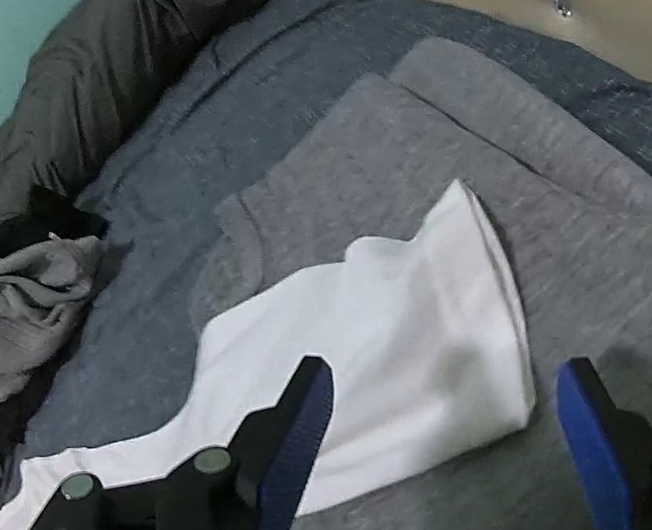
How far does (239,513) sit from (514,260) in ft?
0.353

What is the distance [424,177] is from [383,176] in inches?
0.85

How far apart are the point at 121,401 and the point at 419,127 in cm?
36.6

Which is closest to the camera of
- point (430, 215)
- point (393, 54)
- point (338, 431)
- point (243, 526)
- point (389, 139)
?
point (243, 526)

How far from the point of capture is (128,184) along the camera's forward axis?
24.19 inches

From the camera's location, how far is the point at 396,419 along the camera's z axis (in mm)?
129

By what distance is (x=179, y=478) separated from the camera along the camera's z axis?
75mm

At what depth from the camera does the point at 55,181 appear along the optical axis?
661mm

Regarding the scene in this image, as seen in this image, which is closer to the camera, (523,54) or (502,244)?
(502,244)

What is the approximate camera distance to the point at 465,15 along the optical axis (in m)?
0.349

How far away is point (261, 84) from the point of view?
1.635 feet

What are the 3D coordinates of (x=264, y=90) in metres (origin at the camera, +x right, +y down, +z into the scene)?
(-0.071, -0.181, 0.488)

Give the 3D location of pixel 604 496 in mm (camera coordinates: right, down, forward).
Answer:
(45, 41, 66)

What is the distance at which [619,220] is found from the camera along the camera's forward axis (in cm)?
12.5

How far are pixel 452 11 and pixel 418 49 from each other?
0.597ft

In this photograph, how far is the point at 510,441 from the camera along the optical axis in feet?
0.369

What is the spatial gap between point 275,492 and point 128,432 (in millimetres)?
367

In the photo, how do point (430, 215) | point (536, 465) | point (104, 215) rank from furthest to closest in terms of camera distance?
1. point (104, 215)
2. point (430, 215)
3. point (536, 465)

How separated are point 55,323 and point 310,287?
0.444 metres

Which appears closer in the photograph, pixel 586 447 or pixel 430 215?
pixel 586 447

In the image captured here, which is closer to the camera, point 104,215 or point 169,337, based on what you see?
point 169,337

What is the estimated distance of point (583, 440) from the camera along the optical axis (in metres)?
0.081

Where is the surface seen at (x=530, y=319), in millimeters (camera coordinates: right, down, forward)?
(57, 16, 126)
